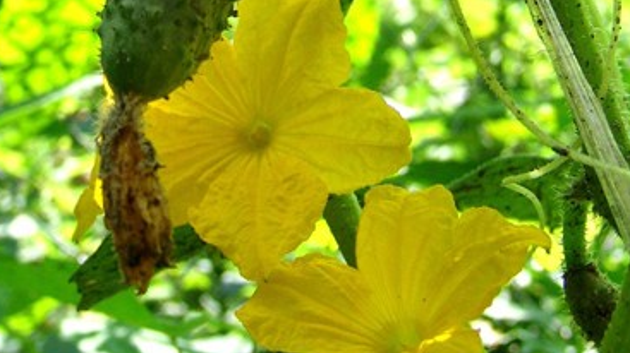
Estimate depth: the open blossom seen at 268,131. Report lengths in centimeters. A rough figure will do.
30 cm
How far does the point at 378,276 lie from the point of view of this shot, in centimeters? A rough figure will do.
30 cm
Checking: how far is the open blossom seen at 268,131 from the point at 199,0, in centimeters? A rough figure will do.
3 cm
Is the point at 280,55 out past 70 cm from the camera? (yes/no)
no
